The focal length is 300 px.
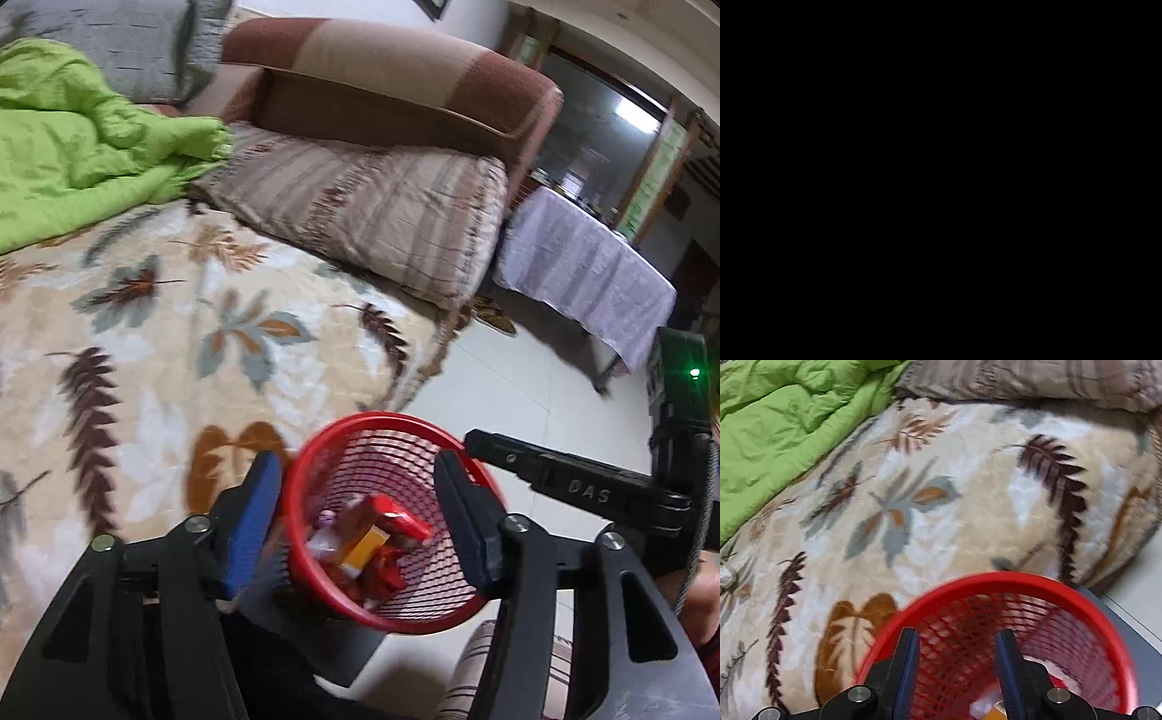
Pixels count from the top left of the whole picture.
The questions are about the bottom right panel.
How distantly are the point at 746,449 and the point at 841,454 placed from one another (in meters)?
0.334

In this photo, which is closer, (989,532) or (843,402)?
(989,532)

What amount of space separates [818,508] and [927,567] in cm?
29.4

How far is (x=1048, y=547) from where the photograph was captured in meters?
0.290

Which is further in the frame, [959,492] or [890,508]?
[890,508]

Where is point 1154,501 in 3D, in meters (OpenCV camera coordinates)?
(0.312, -0.062, 0.362)

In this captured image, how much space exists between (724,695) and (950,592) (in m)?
0.342

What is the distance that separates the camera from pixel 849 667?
0.264 m

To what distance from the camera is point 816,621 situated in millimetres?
301

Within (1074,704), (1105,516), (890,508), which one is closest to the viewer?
(1074,704)

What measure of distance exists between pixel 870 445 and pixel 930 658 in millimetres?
427

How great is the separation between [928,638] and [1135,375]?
36.1cm

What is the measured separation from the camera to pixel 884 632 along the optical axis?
0.245 metres

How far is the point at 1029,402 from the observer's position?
411mm

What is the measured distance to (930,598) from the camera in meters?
0.249

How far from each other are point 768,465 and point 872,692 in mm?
773

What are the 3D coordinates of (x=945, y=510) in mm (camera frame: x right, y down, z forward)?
(5, -32, 329)

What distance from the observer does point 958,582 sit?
0.813 ft

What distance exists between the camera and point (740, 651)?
1.068ft

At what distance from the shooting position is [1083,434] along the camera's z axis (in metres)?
0.320

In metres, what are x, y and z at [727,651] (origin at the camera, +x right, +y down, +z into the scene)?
(-0.317, 0.157, 0.340)

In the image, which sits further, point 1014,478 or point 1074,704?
point 1014,478

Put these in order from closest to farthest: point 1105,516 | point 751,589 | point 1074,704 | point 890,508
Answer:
point 1074,704
point 1105,516
point 890,508
point 751,589
